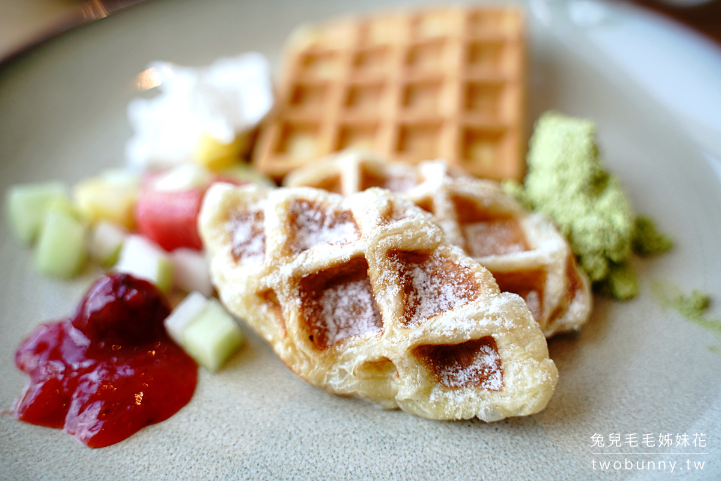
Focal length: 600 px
The true width of the croissant waffle near <375, 302> is 50mm.
The physical width of the strawberry jam comes out to 49mm.
In reality, the green melon cube near <212, 337> is 16mm wide.
The width of the diced pineapple near <108, 197> is 22mm.
In camera coordinates, the green powder near <586, 202> has a depth of 180mm.
The true length of the croissant waffle near <375, 302>, not its pixel size, is 98mm.
